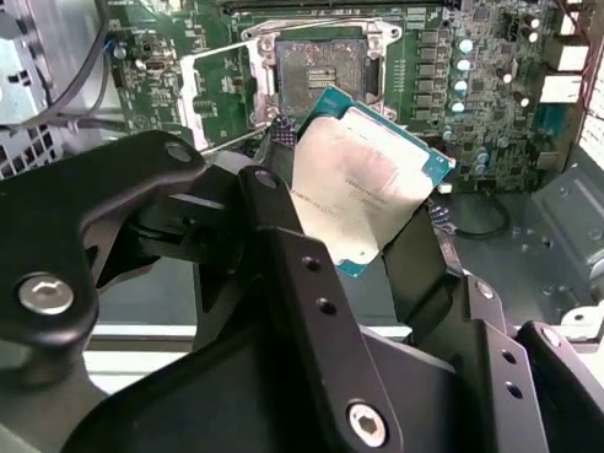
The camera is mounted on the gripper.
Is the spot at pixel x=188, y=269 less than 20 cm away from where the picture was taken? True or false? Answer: false
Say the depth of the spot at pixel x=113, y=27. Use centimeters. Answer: I'd estimate 31.7 cm.
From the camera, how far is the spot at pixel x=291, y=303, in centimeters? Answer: Approximately 7.6 cm.
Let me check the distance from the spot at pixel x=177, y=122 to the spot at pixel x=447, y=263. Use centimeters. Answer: That's roughly 27.1 cm.
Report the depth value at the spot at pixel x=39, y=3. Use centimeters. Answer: 32.5 cm, roughly.
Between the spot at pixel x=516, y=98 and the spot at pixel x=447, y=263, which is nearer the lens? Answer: Closer: the spot at pixel x=447, y=263
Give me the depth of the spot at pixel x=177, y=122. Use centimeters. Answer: I'd say 35.1 cm.
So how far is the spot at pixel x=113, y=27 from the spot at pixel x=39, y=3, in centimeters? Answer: Roughly 5.7 cm.
